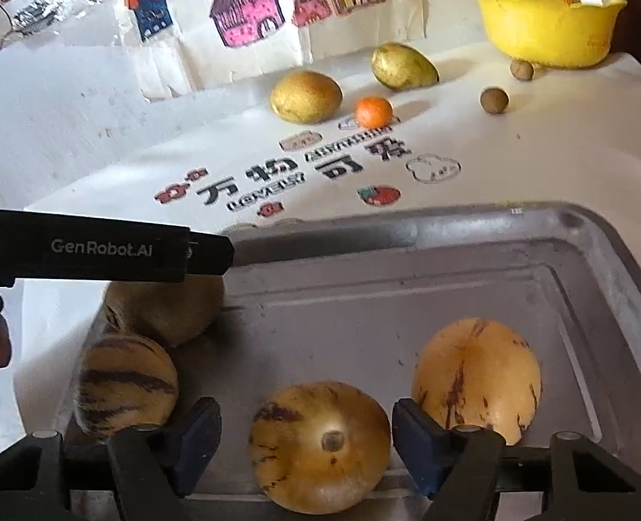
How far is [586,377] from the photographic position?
17.9cm

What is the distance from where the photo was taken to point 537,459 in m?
0.080

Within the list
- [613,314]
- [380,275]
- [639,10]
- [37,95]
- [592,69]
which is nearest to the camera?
[613,314]

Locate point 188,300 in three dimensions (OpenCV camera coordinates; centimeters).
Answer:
(-6.5, 1.9, 22.0)

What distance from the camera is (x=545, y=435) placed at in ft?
0.537

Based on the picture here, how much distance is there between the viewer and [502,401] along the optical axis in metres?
0.138

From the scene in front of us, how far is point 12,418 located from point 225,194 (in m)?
0.235

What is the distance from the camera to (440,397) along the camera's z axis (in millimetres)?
146

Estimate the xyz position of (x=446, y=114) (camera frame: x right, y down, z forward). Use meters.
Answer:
(0.122, -0.142, 0.419)

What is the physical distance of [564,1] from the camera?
43.5 centimetres

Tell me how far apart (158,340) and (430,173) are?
23.1cm

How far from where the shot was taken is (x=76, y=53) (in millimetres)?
395

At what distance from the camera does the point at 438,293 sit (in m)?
0.238

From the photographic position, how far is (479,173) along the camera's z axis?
0.330m

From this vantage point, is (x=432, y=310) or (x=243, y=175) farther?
(x=243, y=175)

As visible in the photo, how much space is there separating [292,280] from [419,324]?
0.080 m

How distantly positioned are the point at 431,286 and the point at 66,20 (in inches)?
16.92

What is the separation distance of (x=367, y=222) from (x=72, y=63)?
36.2 centimetres

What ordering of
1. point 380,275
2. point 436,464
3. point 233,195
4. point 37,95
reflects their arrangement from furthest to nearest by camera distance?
point 37,95 → point 233,195 → point 380,275 → point 436,464

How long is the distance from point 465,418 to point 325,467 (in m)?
0.054

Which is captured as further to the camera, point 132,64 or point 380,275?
point 132,64

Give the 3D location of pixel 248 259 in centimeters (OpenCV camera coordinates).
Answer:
(-4.4, -0.1, 28.1)

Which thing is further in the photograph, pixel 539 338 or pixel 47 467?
pixel 539 338
